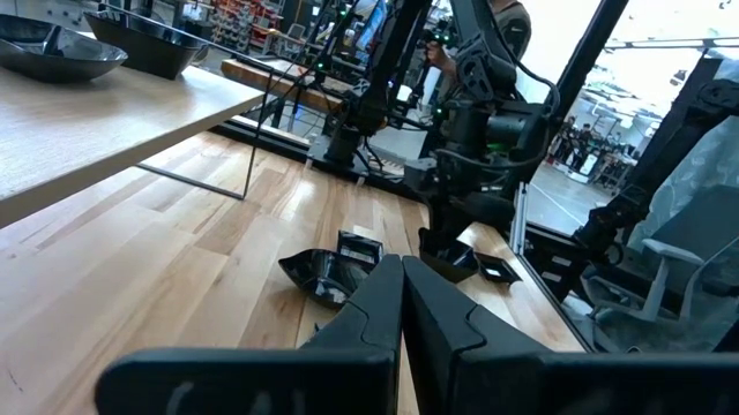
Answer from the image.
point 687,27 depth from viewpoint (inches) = 133.4
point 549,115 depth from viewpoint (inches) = 18.2
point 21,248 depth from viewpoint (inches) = 12.3
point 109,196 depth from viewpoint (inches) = 16.6
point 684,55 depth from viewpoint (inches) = 134.9
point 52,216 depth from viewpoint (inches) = 14.2
